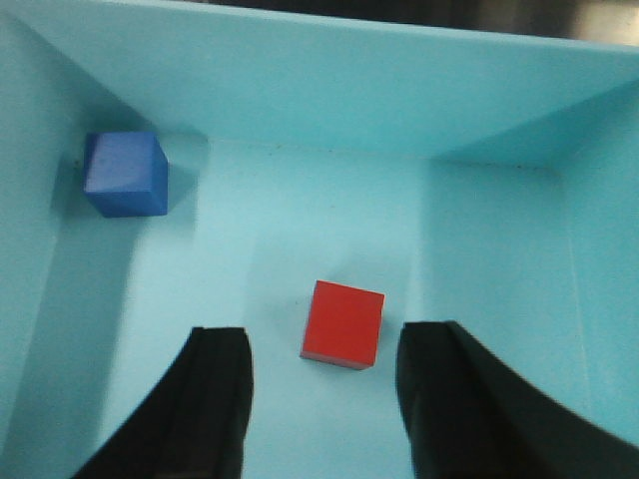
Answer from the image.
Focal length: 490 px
- Tell me the distance from the camera to pixel 369,89. I need it in metres. Just the number.
= 0.260
- What depth does the camera see pixel 547,85 at (metres)? Just the number.
= 0.252
- What's the length of the vector from pixel 281,90 to pixel 129,169 (metres)? Just the number.
= 0.091
- how far away is pixel 129,169 from the camera in this shot
I need it in metres. Just the number.
= 0.261
- what depth is pixel 95,176 at
I need it in metres. Just the number.
= 0.258
- distance camera pixel 281,90
I need it in metres. Just the number.
= 0.265
- How far into the scene is pixel 143,263, counting from the camera (metres)? Just the number.
= 0.280
